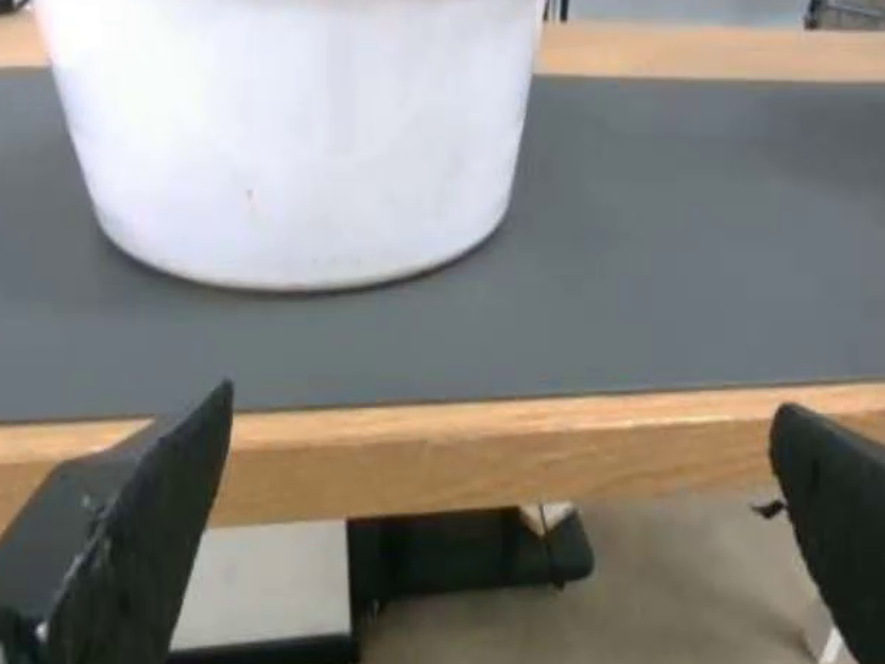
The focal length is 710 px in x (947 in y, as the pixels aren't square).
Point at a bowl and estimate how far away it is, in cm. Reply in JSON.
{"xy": [294, 93], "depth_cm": 23.1}
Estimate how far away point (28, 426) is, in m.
0.21
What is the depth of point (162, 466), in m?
0.11
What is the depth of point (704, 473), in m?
0.24
